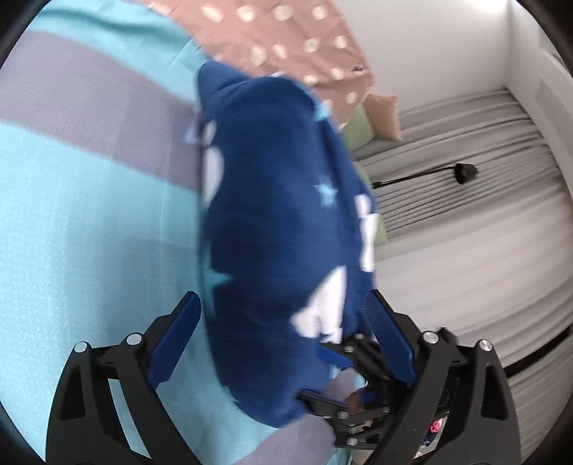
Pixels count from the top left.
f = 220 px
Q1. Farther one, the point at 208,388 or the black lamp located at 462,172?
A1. the black lamp located at 462,172

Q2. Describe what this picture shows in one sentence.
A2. A black gripper is positioned at a bundled navy cloth with white patches, which lies on a blue and grey surface near a pinkish-brown polka-dot cloth.

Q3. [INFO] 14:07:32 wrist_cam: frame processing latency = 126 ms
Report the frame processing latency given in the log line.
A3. The frame processing latency is 126 ms.

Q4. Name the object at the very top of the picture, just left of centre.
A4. A pinkish-brown polka-dot cloth

